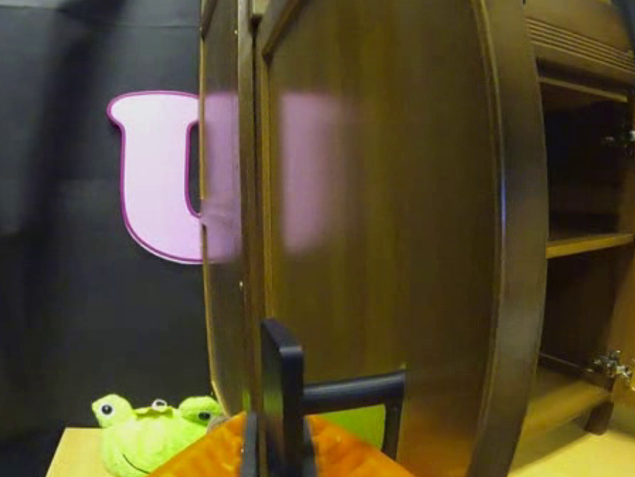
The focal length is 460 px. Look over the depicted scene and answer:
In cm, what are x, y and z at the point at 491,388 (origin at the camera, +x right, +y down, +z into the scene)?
(4.1, 4.0, 9.6)

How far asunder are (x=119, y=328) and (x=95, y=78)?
1.406 feet

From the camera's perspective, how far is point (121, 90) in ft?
1.930

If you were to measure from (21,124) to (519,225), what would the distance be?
1.977 feet

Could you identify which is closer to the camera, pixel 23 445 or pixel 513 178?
pixel 513 178

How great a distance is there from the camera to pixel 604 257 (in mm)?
590

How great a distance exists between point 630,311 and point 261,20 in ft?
2.083

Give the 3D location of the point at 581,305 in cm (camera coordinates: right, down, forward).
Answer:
(43.2, 12.9, 64.3)

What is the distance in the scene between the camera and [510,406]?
9.9 centimetres

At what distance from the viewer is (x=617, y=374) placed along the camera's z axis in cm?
55.3

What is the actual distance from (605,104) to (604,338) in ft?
1.297

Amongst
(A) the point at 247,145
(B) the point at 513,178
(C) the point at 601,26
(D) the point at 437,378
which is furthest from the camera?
(C) the point at 601,26

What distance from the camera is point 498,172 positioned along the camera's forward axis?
9.1 centimetres

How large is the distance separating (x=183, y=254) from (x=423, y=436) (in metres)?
0.600

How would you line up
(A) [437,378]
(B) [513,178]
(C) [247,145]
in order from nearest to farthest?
(B) [513,178]
(A) [437,378]
(C) [247,145]

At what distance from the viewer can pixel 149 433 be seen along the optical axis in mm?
386

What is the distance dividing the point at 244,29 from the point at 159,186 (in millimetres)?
389

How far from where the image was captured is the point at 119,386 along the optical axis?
0.637m

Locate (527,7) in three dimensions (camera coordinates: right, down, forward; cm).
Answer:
(24.1, -27.9, 40.0)

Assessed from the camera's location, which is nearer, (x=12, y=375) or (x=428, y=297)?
(x=428, y=297)

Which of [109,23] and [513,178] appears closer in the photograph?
[513,178]

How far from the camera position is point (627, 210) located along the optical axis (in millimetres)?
538

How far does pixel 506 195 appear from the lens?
0.298ft
